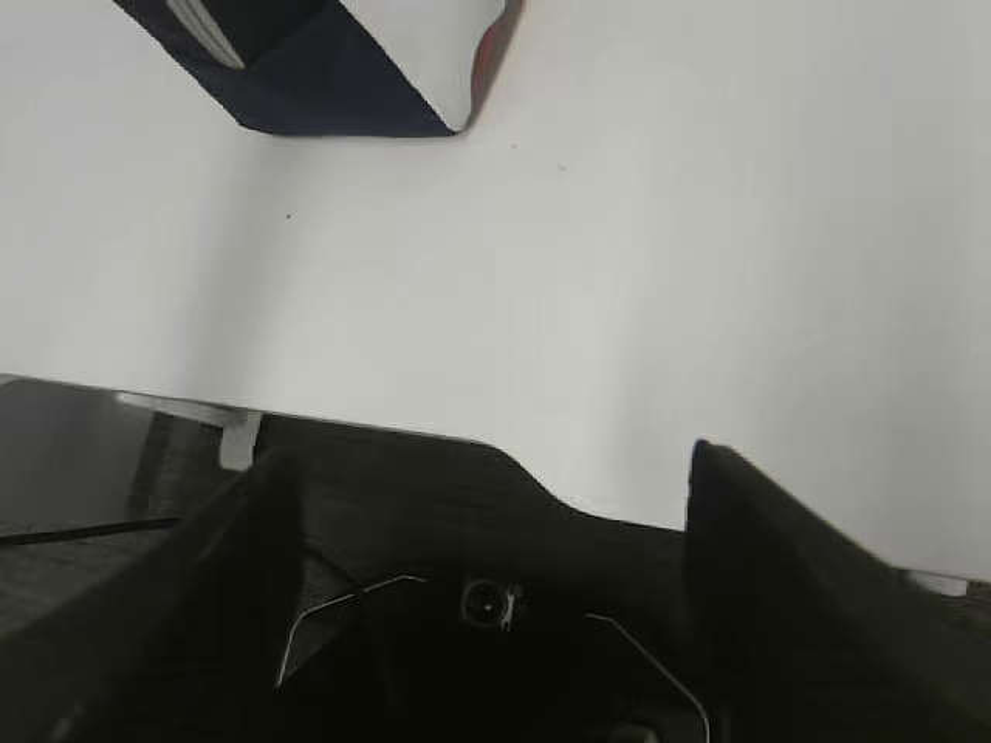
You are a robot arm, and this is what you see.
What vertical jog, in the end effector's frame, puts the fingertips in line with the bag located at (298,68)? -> 0.041 meters up
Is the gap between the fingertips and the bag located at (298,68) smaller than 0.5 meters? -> yes
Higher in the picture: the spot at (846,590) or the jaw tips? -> the jaw tips
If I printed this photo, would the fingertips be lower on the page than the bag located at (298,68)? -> yes
